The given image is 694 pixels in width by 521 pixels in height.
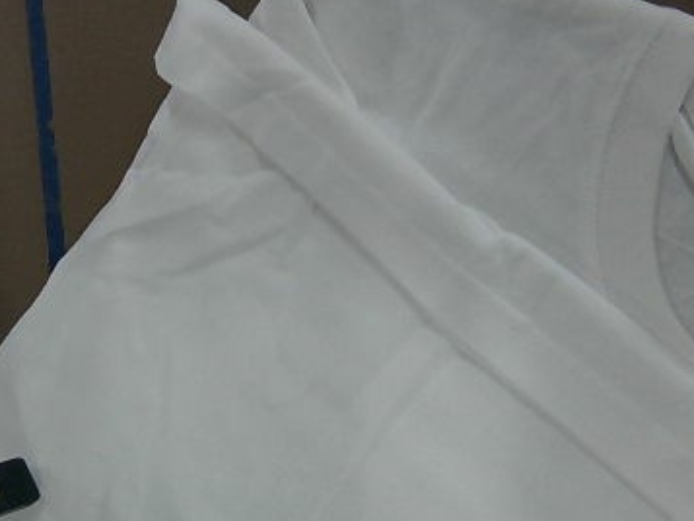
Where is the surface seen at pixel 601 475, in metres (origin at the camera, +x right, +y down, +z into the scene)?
(0.095, 0.080, 0.342)

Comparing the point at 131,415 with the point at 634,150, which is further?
the point at 131,415

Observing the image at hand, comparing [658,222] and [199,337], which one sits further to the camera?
[199,337]

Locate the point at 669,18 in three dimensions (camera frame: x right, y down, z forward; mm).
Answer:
(116, -87, 338)

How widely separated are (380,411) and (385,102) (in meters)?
0.13

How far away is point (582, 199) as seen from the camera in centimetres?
34.6

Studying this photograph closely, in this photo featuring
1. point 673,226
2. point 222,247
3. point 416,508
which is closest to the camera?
point 673,226

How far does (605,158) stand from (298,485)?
0.18 m

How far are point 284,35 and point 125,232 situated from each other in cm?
11.3

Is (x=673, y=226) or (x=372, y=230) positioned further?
(x=372, y=230)

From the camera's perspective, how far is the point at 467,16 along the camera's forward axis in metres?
0.36

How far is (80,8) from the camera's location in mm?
413

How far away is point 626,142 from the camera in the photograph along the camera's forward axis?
0.34 metres

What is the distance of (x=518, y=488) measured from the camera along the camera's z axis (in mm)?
350

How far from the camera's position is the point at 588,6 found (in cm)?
34.5

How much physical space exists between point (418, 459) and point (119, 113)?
203 mm

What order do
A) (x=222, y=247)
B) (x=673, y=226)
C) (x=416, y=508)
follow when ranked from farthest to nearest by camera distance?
(x=222, y=247)
(x=416, y=508)
(x=673, y=226)

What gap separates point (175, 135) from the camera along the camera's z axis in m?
0.40

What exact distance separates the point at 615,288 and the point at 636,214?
2.8 cm

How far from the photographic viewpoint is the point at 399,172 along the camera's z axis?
0.37 meters

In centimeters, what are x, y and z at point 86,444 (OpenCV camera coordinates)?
(-12.1, 8.5, 40.8)

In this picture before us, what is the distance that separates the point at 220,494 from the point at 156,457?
0.04 metres

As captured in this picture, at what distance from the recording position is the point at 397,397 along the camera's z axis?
36.5 cm
